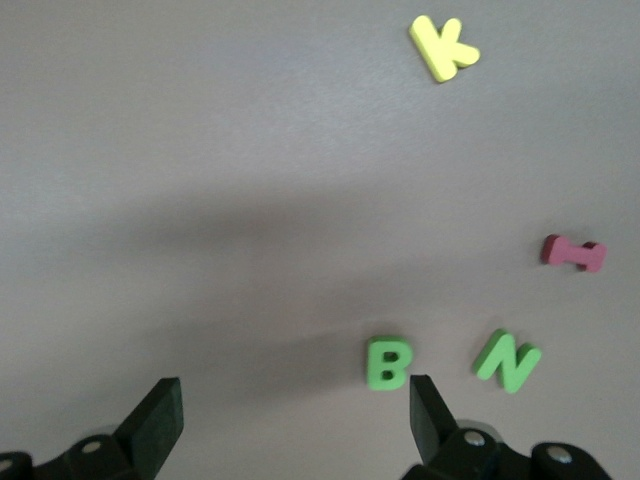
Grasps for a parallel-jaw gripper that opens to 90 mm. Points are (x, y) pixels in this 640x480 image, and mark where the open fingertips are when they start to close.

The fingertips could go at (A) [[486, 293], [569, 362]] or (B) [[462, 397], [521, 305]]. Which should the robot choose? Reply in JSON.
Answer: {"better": "B", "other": "slips"}

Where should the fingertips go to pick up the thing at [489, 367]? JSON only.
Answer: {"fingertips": [[469, 341], [538, 376]]}

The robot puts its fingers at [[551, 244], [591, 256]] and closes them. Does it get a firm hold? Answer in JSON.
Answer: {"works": false, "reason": "too_narrow"}

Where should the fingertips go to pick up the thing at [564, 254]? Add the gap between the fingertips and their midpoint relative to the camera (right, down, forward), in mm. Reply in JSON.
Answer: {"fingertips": [[523, 236], [618, 263]], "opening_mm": 62, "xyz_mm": [144, 5, 222]}

